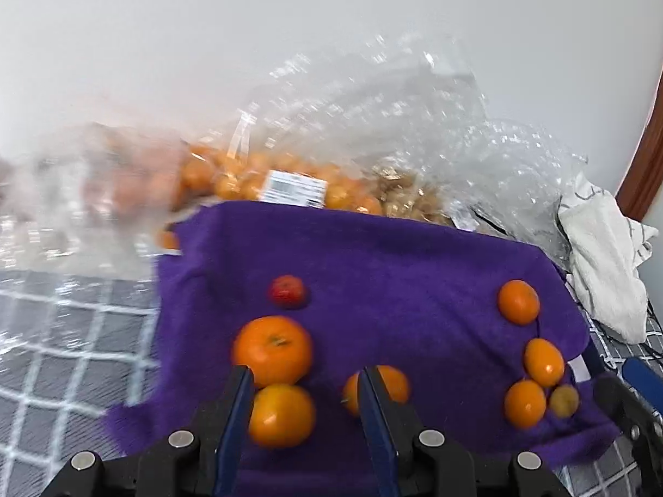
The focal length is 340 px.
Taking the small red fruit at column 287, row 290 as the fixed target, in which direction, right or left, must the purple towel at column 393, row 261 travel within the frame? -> left
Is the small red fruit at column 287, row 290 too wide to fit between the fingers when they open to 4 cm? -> No.
